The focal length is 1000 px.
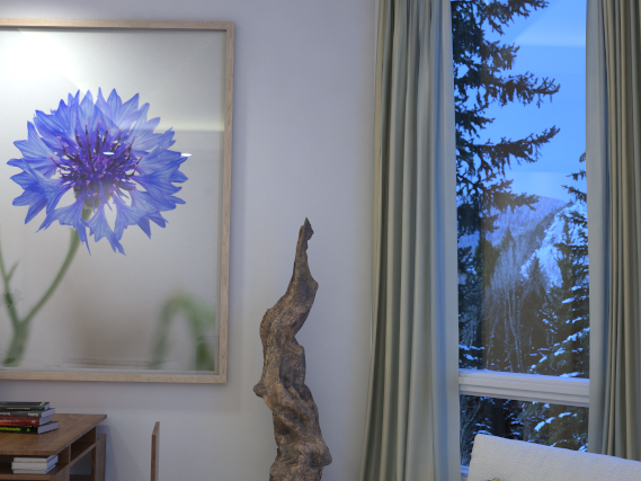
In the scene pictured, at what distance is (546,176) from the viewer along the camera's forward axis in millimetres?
3626

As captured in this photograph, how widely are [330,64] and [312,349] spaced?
45.7 inches

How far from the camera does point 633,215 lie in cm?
331

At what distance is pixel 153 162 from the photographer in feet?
13.2

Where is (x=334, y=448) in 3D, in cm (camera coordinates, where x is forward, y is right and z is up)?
(400, 5, -83)

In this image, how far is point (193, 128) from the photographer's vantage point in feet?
13.2

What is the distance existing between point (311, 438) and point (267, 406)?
13.1 inches

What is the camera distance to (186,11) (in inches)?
160

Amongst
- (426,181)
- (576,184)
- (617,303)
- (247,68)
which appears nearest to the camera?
(617,303)

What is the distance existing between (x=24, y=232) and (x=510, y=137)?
195 cm

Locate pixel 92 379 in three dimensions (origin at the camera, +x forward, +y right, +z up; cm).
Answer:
(395, -91, -55)

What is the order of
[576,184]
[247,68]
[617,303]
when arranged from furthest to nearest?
[247,68] > [576,184] > [617,303]

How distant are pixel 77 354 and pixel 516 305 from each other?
5.67 feet

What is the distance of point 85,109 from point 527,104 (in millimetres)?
1748

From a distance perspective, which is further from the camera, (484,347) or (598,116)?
(484,347)

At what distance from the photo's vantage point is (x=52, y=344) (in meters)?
3.97

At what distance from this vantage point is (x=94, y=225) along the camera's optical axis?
157 inches

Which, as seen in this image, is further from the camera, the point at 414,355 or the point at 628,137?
the point at 414,355

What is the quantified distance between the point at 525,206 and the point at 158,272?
57.4 inches

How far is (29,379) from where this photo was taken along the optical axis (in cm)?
394

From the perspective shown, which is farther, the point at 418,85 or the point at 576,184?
the point at 418,85

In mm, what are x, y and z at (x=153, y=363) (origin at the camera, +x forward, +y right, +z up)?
(3976, -668, -492)

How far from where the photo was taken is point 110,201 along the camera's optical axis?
4002mm
